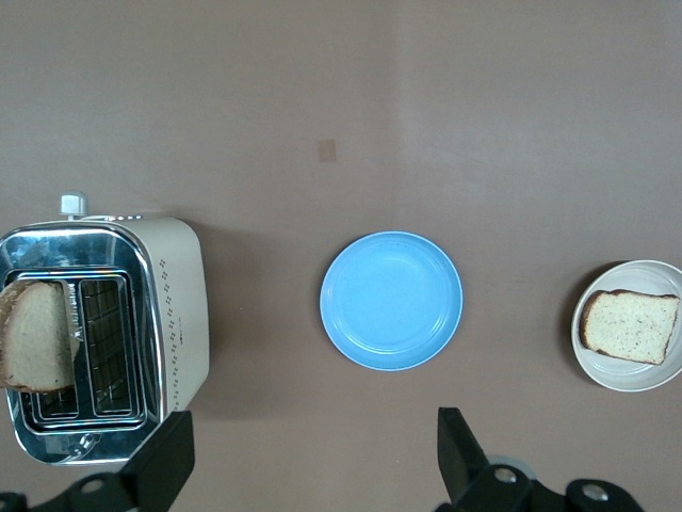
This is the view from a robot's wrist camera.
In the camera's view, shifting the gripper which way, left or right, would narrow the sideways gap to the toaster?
left
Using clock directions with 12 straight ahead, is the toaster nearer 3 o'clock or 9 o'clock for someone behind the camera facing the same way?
9 o'clock
